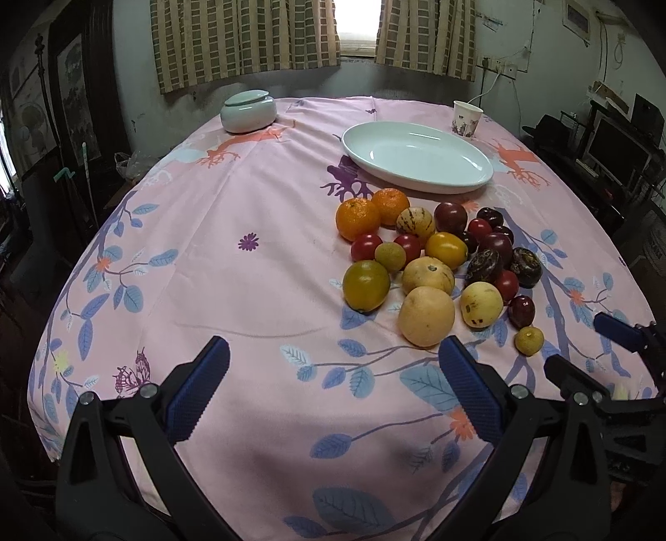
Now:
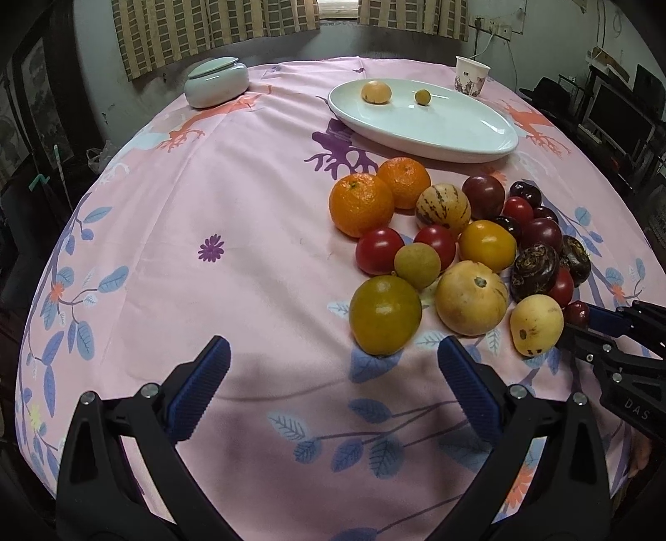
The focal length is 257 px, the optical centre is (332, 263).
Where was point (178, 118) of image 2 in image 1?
[214, 139]
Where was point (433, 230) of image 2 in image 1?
[405, 237]
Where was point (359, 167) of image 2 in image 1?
[360, 195]
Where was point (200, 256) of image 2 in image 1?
[240, 246]
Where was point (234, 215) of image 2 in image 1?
[266, 221]
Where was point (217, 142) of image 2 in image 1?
[251, 165]
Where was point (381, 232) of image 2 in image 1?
[369, 236]
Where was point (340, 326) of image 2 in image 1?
[336, 293]
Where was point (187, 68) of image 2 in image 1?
[217, 90]
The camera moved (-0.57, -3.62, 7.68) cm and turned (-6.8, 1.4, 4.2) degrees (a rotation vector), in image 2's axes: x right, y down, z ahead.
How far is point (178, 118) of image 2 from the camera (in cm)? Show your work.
In image 1: (214, 139)
Lens distortion: too large to triangulate
Estimated depth ≈ 37.4 cm
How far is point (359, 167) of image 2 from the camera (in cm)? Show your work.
In image 1: (360, 195)
Lens distortion: small
Without the rotation = (360, 195) rotated by (6.8, -1.4, -4.2) degrees = (348, 160)
Parallax in x = 348 - 359 = -11 px
Pixels from centre = 348 - 332 = 16 px
Depth = (focal length × move right - pixels from centre × move ahead) / parallax = (257 × (-0.57) - 16 × 7.68) / (-11) = (-146.49 - 122.88) / (-11) = -269.37 / (-11) = 24.5 cm
